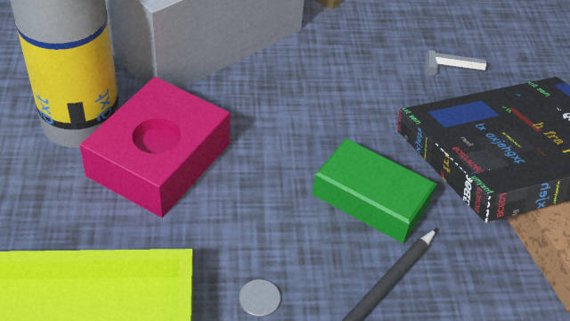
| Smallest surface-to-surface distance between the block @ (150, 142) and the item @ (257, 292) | 61 mm |
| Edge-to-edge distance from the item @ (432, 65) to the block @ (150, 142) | 142 mm |
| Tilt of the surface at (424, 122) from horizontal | 17 degrees |
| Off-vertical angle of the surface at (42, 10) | 21 degrees |
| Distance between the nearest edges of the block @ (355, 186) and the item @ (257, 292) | 61 mm |
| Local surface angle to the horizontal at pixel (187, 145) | 0 degrees |
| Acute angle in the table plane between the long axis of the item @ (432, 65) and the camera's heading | 87 degrees |
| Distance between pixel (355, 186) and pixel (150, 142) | 115 mm |
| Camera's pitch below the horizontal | 48 degrees |
